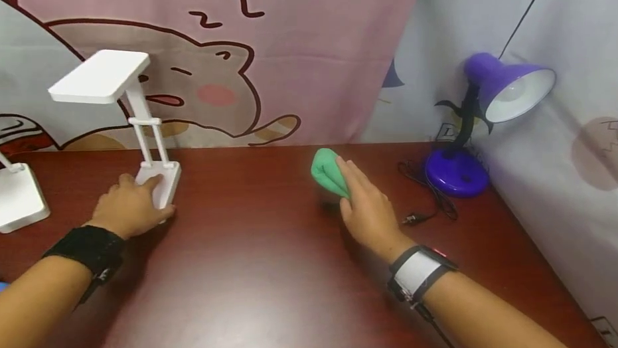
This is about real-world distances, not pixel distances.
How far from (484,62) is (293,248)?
1.569 feet

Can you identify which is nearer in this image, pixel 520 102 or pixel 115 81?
pixel 115 81

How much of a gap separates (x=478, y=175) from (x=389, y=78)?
0.313m

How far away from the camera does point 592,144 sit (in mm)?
405

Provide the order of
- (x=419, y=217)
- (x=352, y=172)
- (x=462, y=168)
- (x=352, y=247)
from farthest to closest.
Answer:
1. (x=462, y=168)
2. (x=419, y=217)
3. (x=352, y=247)
4. (x=352, y=172)

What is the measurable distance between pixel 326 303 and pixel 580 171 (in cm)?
42.1

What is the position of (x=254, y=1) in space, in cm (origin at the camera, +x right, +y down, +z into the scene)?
(-7.7, -27.0, 42.4)

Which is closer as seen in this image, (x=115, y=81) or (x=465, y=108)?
(x=115, y=81)

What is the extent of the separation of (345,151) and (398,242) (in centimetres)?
39.2

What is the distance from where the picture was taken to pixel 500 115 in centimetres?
48.9

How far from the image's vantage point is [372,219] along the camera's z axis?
427 millimetres

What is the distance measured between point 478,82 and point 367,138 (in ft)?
0.905

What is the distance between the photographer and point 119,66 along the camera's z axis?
0.404m

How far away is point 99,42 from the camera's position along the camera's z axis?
0.456 metres

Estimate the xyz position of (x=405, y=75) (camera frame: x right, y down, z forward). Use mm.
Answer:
(188, -212, 581)

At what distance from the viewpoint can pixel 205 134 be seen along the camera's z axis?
66.4 cm

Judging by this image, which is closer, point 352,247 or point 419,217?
point 352,247

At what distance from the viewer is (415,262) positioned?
1.262 feet

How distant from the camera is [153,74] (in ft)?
1.720

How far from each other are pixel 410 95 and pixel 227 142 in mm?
408

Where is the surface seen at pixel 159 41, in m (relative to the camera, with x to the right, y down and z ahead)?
(-0.229, -0.225, 0.468)

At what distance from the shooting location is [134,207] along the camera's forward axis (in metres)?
0.467

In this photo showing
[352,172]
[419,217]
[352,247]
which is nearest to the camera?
[352,172]
